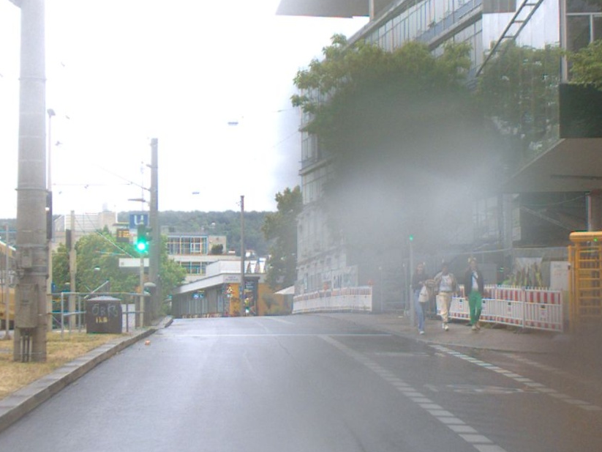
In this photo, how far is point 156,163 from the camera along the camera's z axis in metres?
45.3

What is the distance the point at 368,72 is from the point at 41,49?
102 feet

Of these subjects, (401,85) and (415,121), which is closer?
(401,85)

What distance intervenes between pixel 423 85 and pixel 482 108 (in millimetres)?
2603

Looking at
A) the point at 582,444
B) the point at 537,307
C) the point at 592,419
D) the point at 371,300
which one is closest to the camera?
the point at 582,444

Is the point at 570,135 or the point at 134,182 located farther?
the point at 134,182

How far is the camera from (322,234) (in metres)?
61.6

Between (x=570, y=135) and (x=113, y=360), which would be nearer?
(x=113, y=360)

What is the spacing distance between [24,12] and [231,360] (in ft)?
21.4

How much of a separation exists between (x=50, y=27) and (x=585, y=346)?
1275 centimetres

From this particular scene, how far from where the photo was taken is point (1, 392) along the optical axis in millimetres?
12713

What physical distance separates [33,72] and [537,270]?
1571 cm

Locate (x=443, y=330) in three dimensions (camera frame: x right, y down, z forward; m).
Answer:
(3.77, 2.63, 31.18)

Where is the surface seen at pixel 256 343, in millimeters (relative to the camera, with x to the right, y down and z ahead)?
(-947, 2385, 25055)

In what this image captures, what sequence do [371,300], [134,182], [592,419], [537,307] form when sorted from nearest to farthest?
[592,419]
[537,307]
[134,182]
[371,300]

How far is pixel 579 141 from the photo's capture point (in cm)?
3050

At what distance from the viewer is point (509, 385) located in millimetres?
16845

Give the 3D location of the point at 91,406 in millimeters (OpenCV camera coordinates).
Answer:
(-2322, 1898, 13017)

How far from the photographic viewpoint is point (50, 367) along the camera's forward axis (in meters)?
16.0

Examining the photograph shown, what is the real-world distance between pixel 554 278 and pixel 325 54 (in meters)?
24.2

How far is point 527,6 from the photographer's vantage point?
1311 inches

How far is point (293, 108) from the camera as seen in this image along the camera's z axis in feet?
166

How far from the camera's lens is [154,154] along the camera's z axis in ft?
148
